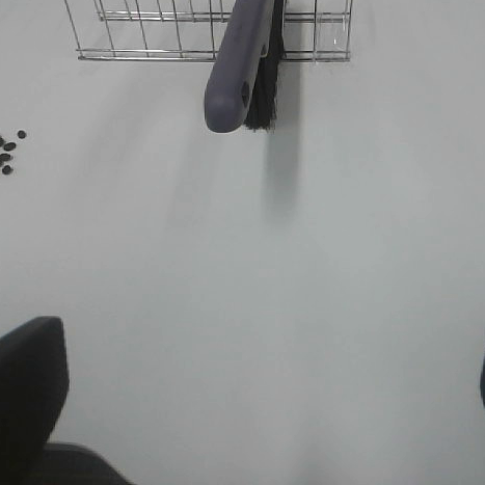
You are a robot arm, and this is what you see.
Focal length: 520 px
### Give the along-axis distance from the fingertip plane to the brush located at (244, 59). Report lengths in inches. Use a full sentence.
In the gripper's forward direction, the gap from the tips to the brush located at (244, 59) measures 11.0 in.

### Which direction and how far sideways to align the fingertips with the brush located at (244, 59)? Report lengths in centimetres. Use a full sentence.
To be in line with the brush located at (244, 59), the fingertips should slide 1.6 cm to the left.

